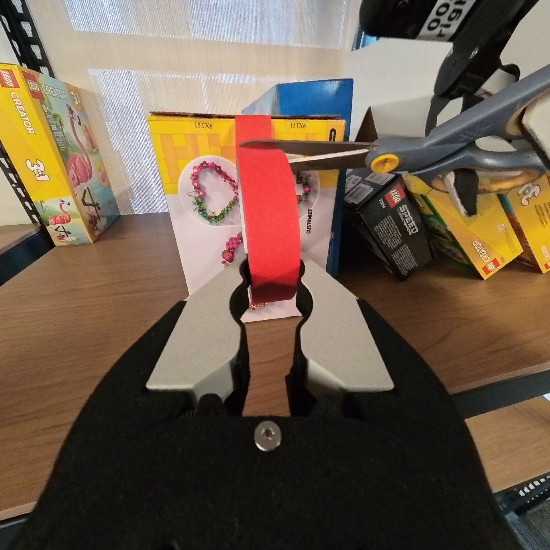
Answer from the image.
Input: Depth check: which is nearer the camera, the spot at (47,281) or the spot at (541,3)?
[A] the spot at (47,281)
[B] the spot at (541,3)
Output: B
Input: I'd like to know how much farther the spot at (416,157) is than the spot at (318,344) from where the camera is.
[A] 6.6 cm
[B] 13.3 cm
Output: A
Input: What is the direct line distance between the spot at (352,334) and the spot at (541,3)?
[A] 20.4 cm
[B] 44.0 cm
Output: A
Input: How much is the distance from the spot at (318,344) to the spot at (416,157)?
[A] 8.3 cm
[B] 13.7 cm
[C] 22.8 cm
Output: B
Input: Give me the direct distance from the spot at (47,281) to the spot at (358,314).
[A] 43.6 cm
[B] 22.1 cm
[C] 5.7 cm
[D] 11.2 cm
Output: A
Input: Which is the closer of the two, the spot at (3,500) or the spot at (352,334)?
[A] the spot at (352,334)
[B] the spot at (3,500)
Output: A
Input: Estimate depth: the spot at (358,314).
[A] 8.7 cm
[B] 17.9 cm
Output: A
